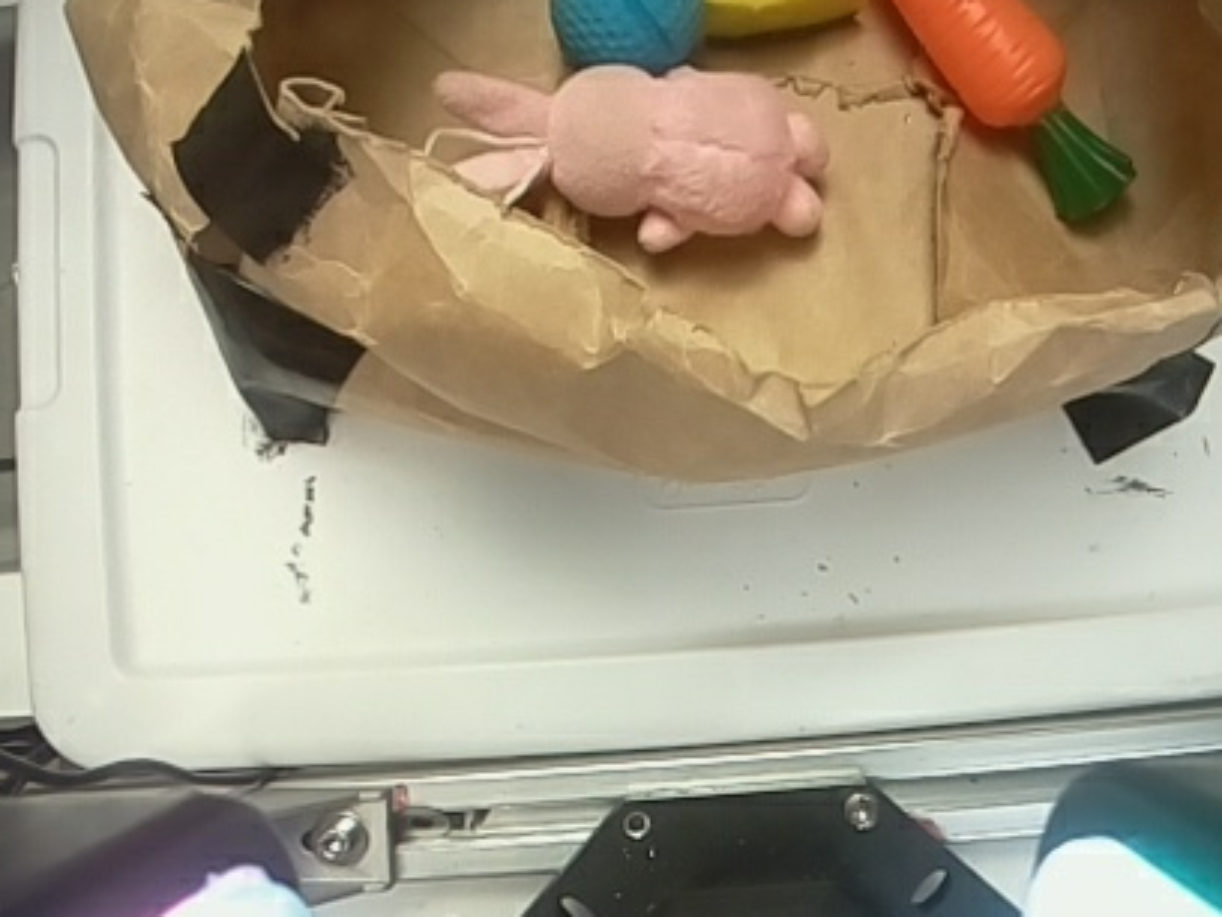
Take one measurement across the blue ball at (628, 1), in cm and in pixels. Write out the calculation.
True size ≈ 4.0 cm
Edge pixels: (552, 1), (702, 1)
Apparent size = 702 − 552 = 150 px
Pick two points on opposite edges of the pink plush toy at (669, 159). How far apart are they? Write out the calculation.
True size ≈ 9.4 cm
Edge pixels: (483, 151), (824, 167)
Apparent size = √((824 − 483)² + (167 − 151)²) = 341 px
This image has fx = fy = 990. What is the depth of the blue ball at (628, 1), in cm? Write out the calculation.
Distance = focal length × true size ÷ apparent size = 990 × 4.0 ÷ 150 = 26.4 cm
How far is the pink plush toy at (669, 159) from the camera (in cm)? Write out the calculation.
Distance = focal length × true size ÷ apparent size = 990 × 9.4 ÷ 341 = 27.3 cm
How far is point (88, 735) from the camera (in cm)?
28.4
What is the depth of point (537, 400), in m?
0.18
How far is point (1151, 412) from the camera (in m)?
0.27
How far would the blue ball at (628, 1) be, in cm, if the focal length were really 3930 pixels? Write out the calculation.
Distance = focal length × true size ÷ apparent size = 3930 × 4.0 ÷ 150 = 104.8 cm
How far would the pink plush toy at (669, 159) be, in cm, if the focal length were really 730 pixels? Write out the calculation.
Distance = focal length × true size ÷ apparent size = 730 × 9.4 ÷ 341 = 20.1 cm
